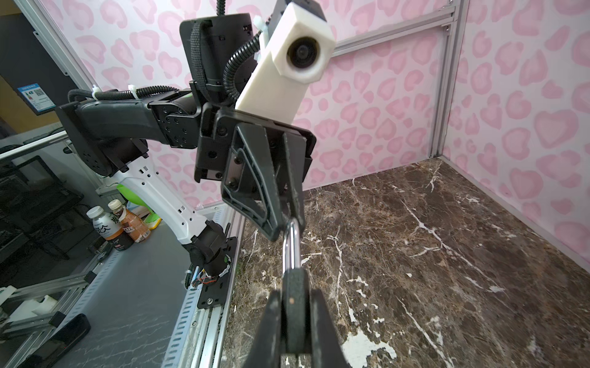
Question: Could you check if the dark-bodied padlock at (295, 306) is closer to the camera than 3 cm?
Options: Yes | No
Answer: No

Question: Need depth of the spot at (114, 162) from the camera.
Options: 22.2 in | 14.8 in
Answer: 14.8 in

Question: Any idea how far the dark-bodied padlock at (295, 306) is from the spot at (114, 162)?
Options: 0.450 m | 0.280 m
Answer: 0.450 m

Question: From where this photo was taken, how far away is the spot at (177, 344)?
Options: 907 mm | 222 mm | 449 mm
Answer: 449 mm

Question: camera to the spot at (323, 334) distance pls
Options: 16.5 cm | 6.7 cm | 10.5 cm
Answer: 6.7 cm

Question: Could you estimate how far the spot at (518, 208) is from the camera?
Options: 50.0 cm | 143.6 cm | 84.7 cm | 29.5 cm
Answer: 50.0 cm

